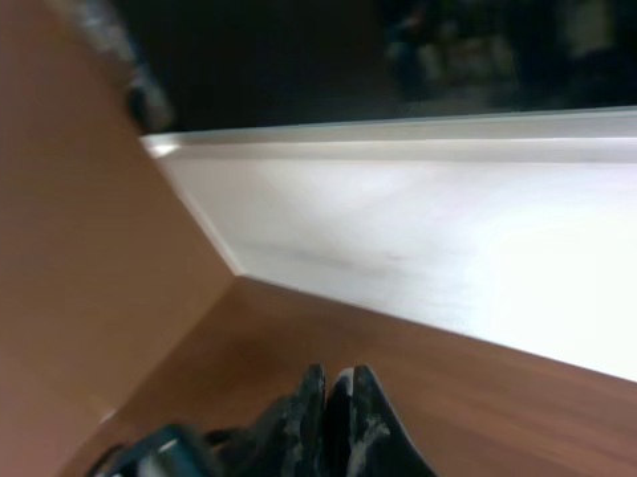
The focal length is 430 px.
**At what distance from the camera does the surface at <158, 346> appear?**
98.0 centimetres

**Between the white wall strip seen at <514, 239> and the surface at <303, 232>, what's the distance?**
39.4 centimetres

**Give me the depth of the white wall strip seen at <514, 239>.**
52.8 centimetres

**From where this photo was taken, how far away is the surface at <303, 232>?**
81.2 centimetres

